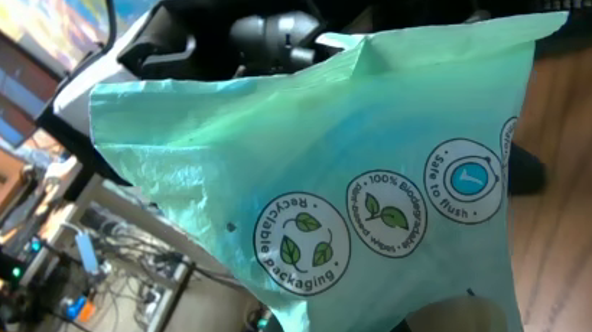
- If I drew a straight line from the point at (419,2) to the point at (302,273), how long would it be?
[A] 6 cm [B] 10 cm [C] 16 cm [D] 4 cm
- C
- What is the distance between the camera and the point at (28,106)?
[A] 52 cm [B] 163 cm [C] 92 cm [D] 30 cm
- B
- The point at (321,264) is how far from the point at (28,106)?
[A] 349 cm [B] 49 cm [C] 181 cm [D] 94 cm
- C
- dist the point at (292,104) to the point at (373,19)?
[A] 14 cm [B] 8 cm [C] 40 cm [D] 24 cm
- A
- what is distance of the point at (302,273) to the camera
[A] 26 cm [B] 14 cm [C] 8 cm [D] 49 cm
- C
